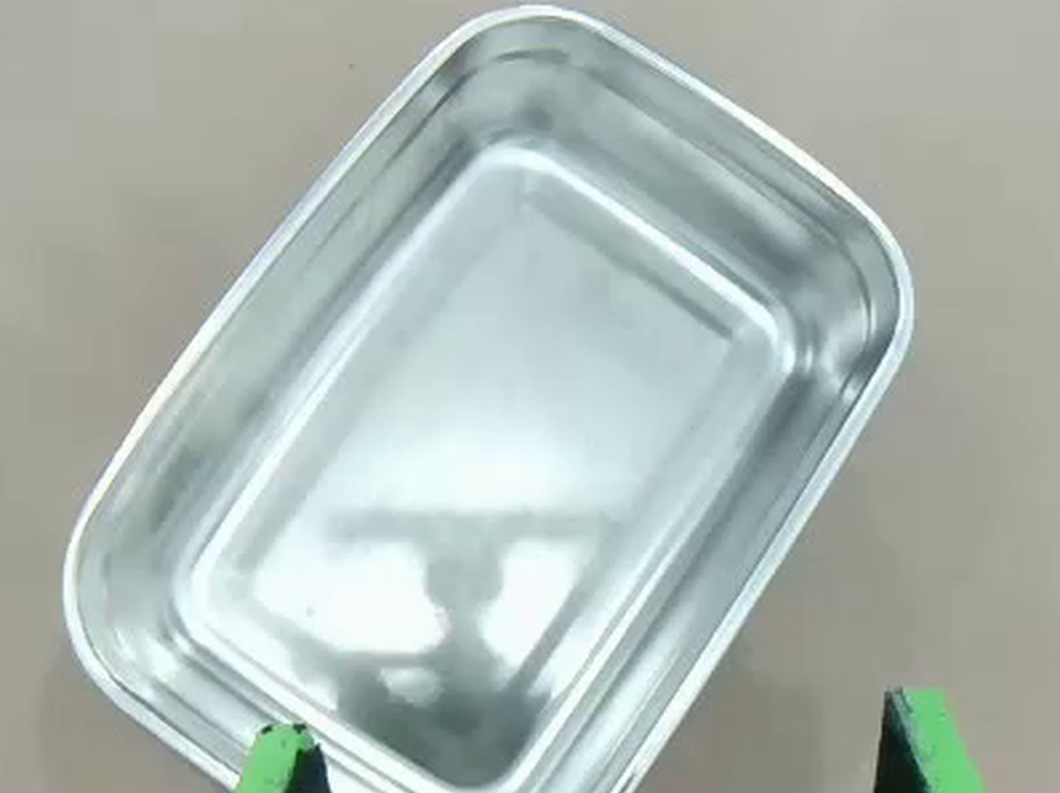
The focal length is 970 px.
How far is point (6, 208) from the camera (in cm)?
23.3
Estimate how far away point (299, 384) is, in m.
0.24
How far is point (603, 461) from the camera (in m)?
0.26
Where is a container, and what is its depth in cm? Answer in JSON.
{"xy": [456, 498], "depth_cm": 24.8}
